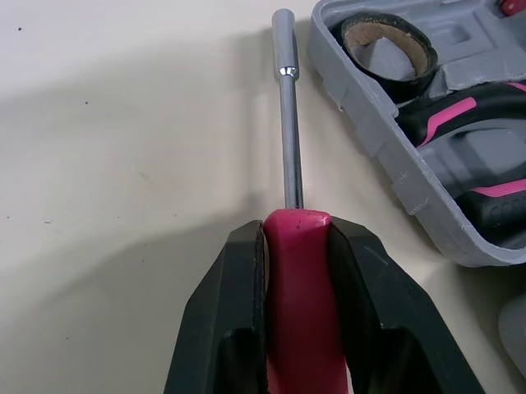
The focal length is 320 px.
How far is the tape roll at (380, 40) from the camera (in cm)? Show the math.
Actual span ≈ 4.2 cm
Edge pixels: (353, 15), (427, 84)
Span in pixels = √((427 − 353)² + (84 − 15)²) = 101 px
Depth = focal length × actual span ÷ span in pixels = 320 × 4.2 ÷ 101 = 13.3 cm
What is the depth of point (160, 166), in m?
0.117
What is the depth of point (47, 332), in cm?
9.1
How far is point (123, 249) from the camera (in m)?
0.103
